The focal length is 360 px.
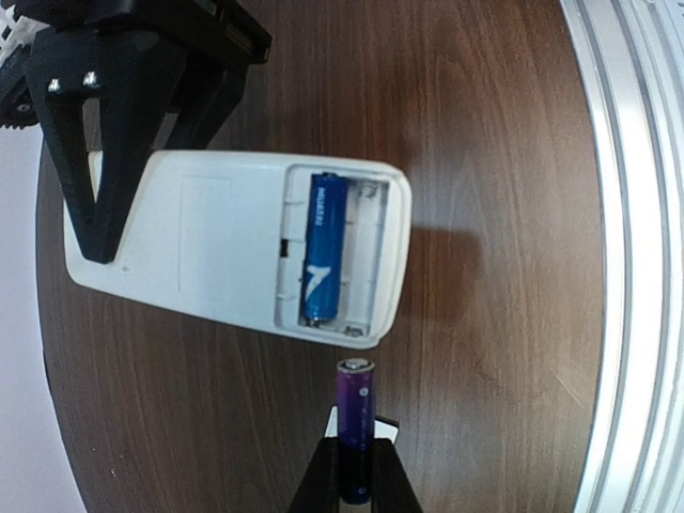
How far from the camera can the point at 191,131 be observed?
0.378ft

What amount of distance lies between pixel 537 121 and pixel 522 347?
14.1 centimetres

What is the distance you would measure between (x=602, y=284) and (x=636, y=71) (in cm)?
14.7

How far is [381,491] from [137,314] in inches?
13.19

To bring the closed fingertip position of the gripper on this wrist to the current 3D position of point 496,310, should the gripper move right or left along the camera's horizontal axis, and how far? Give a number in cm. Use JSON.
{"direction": "right", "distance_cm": 8.7}

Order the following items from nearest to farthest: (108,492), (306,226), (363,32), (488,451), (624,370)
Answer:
(306,226)
(624,370)
(488,451)
(363,32)
(108,492)

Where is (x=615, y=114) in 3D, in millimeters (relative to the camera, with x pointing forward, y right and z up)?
(172, 167, 97)

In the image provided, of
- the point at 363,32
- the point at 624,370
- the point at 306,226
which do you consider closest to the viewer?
the point at 306,226

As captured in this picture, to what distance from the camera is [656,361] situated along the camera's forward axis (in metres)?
0.167

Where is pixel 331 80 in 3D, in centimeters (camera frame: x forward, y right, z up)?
(23.7, -1.4, 13.5)

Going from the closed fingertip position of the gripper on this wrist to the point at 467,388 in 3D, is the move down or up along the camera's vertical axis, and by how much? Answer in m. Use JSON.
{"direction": "down", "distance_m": 0.024}

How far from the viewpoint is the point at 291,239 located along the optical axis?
0.329ft

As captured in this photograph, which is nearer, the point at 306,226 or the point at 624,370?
the point at 306,226

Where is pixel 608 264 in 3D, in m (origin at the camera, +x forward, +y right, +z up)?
(0.179, 0.155, 0.002)

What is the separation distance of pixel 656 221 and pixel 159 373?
42.4 cm

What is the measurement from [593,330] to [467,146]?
0.138 m

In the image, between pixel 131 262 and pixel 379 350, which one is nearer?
pixel 131 262

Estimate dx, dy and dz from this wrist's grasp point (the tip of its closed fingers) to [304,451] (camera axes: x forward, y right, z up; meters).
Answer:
(0.162, -0.038, -0.091)

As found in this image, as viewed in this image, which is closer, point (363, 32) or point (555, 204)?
point (555, 204)

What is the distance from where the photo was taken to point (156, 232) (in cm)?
10.4

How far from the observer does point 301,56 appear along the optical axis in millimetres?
245

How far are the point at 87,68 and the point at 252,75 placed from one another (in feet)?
0.690

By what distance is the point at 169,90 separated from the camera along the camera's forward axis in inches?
3.52

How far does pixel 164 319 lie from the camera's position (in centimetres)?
30.2

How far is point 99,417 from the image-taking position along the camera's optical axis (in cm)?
36.5

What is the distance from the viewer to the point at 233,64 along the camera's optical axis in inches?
4.43

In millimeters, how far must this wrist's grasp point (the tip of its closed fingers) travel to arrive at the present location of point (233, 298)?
58
